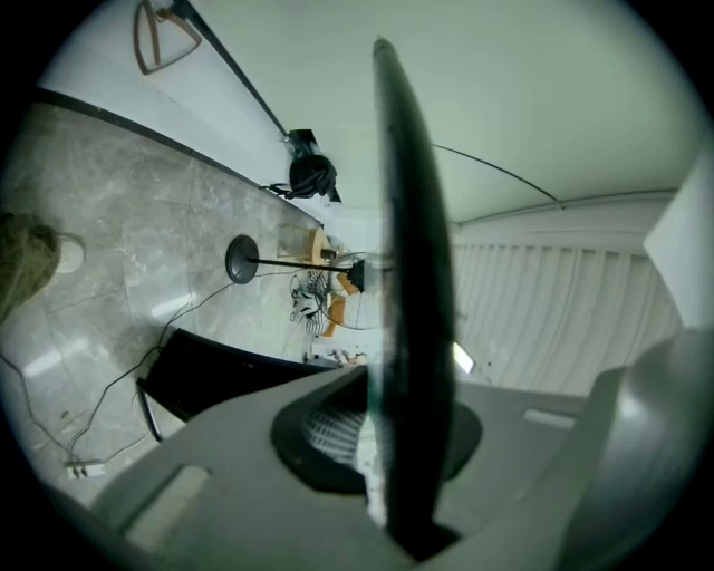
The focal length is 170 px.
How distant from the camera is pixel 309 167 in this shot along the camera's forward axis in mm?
1235

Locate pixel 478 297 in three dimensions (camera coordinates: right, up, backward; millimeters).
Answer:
(2083, -244, -2718)

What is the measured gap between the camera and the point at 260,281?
5.941 feet

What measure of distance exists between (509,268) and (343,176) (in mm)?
2587

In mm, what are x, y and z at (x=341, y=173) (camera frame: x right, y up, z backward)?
(-229, 1174, -1590)

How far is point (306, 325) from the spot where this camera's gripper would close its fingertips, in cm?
401.1

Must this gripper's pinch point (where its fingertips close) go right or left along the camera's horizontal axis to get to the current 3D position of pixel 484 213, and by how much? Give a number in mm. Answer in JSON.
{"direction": "right", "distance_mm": 1704}

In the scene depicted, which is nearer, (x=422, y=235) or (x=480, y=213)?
(x=422, y=235)

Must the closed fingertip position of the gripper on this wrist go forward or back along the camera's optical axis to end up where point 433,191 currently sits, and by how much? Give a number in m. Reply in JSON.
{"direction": "back", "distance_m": 0.038}

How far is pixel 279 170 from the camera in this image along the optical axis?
116.5 centimetres

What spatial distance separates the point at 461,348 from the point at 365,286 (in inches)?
84.89

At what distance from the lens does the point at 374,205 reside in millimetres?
2774

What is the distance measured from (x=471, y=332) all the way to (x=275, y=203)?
3.793 metres

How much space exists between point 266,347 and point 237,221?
161.2cm

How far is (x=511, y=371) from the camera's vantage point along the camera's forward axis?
1686 millimetres

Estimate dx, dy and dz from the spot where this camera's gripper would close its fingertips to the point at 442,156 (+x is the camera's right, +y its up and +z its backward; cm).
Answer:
(56.8, 98.7, -88.2)

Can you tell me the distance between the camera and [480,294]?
266.7 cm

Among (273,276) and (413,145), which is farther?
(273,276)

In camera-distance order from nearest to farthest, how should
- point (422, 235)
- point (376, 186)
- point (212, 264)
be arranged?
point (422, 235) < point (212, 264) < point (376, 186)

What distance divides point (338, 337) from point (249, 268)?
11.250 feet

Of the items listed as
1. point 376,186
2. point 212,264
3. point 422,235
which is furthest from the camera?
point 376,186

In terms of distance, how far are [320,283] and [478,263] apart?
3.189m

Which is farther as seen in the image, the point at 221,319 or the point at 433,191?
the point at 221,319

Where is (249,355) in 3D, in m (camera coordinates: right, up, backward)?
(-0.605, -0.379, -0.753)

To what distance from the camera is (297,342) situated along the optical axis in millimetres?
3214

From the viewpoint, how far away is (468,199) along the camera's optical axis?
1.665 m

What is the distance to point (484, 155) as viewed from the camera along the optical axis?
0.817 metres
